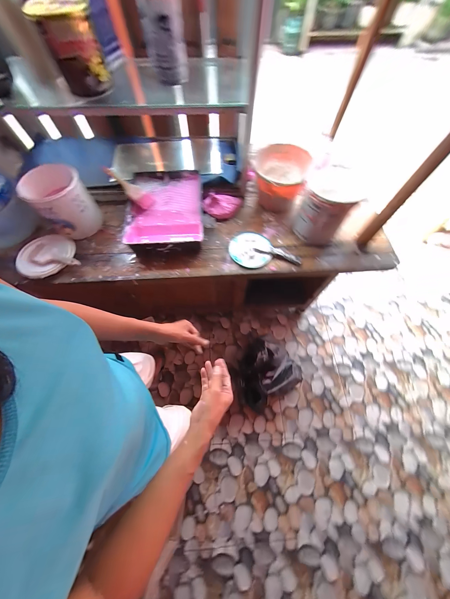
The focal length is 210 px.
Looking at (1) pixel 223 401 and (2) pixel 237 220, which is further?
(2) pixel 237 220

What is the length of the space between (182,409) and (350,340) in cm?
118.7

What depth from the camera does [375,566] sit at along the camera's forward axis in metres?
0.953

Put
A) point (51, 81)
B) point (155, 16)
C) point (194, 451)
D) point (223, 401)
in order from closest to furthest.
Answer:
point (194, 451)
point (223, 401)
point (155, 16)
point (51, 81)

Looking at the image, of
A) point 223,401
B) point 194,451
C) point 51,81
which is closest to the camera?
point 194,451

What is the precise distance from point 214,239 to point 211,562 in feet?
4.815

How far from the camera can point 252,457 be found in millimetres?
1135

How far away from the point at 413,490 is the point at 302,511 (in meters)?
0.603

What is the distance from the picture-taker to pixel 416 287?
160.0 centimetres

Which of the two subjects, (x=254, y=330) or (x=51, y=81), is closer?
(x=51, y=81)

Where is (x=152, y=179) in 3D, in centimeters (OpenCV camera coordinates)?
(-30.9, -50.8, 87.2)

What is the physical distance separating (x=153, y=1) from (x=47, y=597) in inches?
42.64

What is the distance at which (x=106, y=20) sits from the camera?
653 mm

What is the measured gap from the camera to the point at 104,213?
0.870 meters

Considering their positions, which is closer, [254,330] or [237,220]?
[237,220]

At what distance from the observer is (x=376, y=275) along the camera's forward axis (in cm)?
155.2

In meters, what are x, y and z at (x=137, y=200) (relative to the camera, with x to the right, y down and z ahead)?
(-0.345, -0.393, 0.812)

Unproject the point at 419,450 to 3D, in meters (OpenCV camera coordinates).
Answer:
(1.106, 0.858, 1.167)

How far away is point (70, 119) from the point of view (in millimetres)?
1072

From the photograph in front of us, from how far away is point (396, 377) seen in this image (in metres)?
1.286

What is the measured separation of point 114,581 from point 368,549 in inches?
55.51

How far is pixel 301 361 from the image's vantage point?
136.2cm

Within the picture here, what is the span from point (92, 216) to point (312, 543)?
175.8 cm
